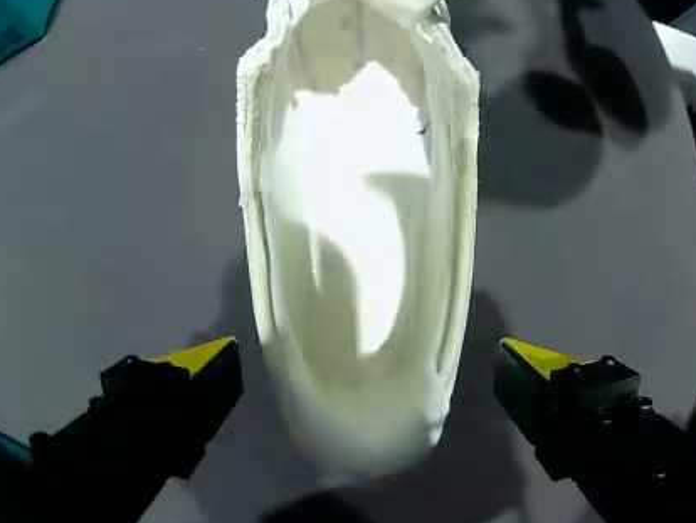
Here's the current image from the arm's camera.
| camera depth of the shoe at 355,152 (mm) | 193 |
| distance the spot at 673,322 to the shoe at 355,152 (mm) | 286 |
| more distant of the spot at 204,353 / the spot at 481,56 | spot at 481,56 |
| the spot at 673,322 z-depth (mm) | 198 |
